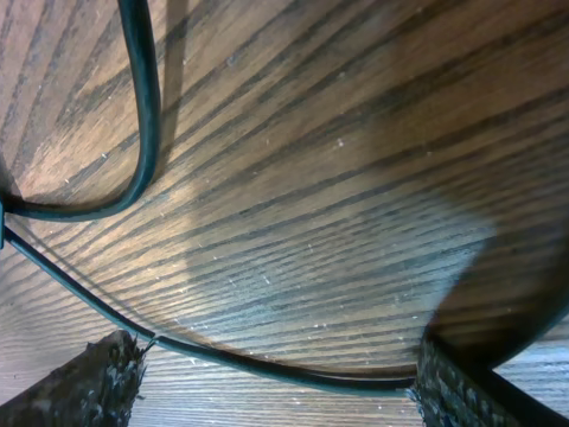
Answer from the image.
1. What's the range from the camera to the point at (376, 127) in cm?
7.0 centimetres
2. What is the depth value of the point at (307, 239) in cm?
9.3 centimetres
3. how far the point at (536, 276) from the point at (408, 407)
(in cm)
6.2 centimetres
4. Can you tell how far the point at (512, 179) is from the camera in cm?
6.6 centimetres
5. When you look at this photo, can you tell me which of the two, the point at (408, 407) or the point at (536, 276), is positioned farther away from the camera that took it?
The point at (408, 407)
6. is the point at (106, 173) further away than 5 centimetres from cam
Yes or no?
Yes
